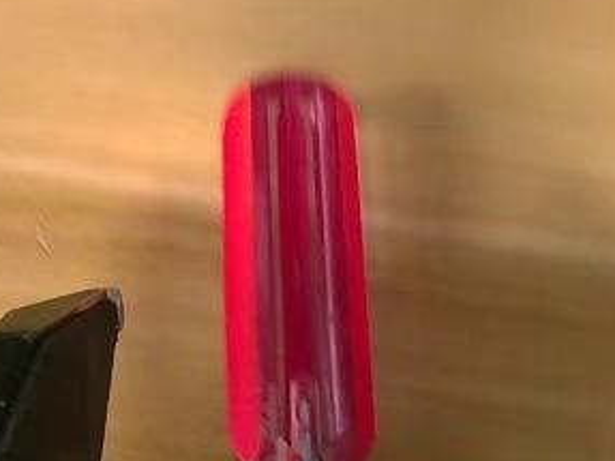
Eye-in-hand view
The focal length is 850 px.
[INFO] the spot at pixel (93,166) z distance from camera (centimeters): 13.9
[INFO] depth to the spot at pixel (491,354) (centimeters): 12.9
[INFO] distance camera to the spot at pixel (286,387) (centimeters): 11.1
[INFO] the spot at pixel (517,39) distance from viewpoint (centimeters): 15.5
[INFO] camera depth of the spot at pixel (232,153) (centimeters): 12.4
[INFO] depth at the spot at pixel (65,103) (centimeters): 14.2
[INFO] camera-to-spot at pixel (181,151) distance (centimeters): 14.1
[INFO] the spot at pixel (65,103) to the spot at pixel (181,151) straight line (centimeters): 2.1
